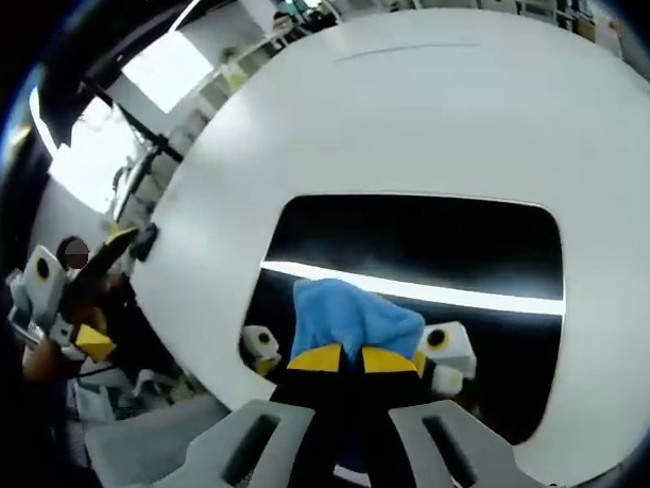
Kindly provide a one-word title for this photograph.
Wiping
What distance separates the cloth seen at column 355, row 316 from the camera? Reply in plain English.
From where the picture was taken, the cloth seen at column 355, row 316 is about 4.6in away.
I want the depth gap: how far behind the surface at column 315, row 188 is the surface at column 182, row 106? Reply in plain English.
Taking the surface at column 315, row 188 as the reference, the surface at column 182, row 106 is farther away by 124.7in.
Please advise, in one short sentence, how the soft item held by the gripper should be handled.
Keep a steady, gentle grip on the blue cloth and lift it slowly so that it does not slip.
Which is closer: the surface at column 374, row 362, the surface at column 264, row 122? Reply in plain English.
Between the surface at column 374, row 362 and the surface at column 264, row 122, the one closer to the camera is the surface at column 374, row 362.
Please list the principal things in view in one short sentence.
The view includes a white table, a glossy black panel with rounded corners, a blue cloth, gripper jaws with yellow tips, and bright windows in the background.
